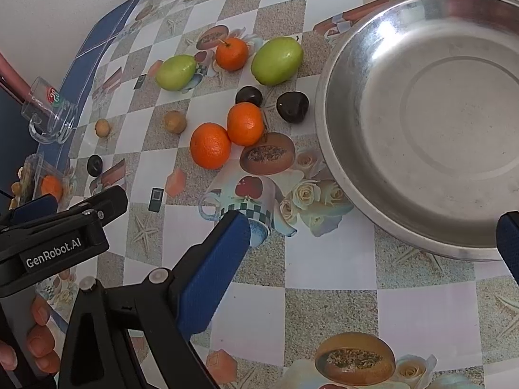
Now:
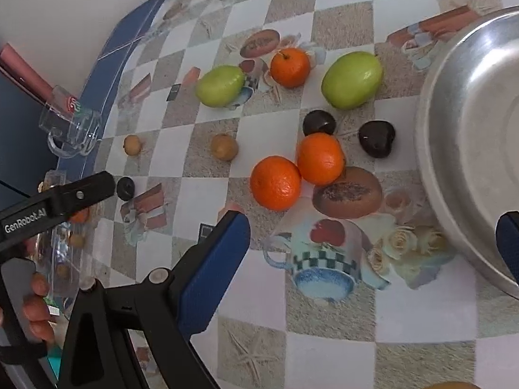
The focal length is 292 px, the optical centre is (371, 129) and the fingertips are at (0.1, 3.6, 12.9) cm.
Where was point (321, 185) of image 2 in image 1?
[246, 148]
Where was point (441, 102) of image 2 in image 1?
[345, 76]
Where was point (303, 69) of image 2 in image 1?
[241, 55]
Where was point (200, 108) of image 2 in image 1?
[160, 93]
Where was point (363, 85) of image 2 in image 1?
[282, 63]
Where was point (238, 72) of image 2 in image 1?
[191, 60]
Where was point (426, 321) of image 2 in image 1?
[329, 268]
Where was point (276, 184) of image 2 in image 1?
[207, 144]
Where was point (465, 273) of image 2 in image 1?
[364, 224]
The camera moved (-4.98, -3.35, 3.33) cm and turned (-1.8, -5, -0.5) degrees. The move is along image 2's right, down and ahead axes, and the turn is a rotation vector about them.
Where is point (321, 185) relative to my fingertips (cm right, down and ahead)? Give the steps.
In image 1: (246, 148)
Lens distortion: small
Without the rotation = (246, 148) rotated by (1.8, 5, 0.5) degrees = (275, 137)
Disparity in y = 137 − 185 = -48 px
Pixels from centre = 137 − 129 = 8 px
Depth = (focal length × move down − pixels from centre × move ahead) ÷ disparity = (292 × (-3.35) − 8 × 3.33) ÷ (-48) = (-978.2 − 26.64) ÷ (-48) = -1004.84 ÷ (-48) = 20.9 cm
Right of the camera = (x − centre x) × depth ÷ focal length = (321 − 371) × 20.9 ÷ 292 = -3.6 cm
Down from the camera = (y − centre y) × depth ÷ focal length = (185 − 129) × 20.9 ÷ 292 = 4.0 cm
Offset = (right, down, depth) − fingertips = (-3.6, 4.0, 20.9) − (0.1, 3.6, 12.9) = (-3.7, 0.4, 8.0) cm
Would the fingertips close on that exact spot? no
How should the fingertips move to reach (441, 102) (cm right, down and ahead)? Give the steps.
In image 1: (345, 76)
Lens distortion: small
Without the rotation = (345, 76) rotated by (1.8, 5, 0.5) degrees = (371, 67)
Disparity in x = 371 − 441 = -70 px
Pixels from centre = 371 − 371 = 0 px
Depth = (focal length × move right − pixels from centre × move ahead) ÷ disparity = (292 × (-4.98) − 0 × 3.33) ÷ (-70) = (-1454.16 − 0) ÷ (-70) = -1454.16 ÷ (-70) = 20.8 cm
Right of the camera ≈ 5.1 cm
Down from the camera ≈ -2.0 cm
Offset = (right, down, depth) − fingertips = (5.1, -2.0, 20.8) − (0.1, 3.6, 12.9) = (5.0, -5.6, 7.9) cm
Would the fingertips close on that exact spot? no
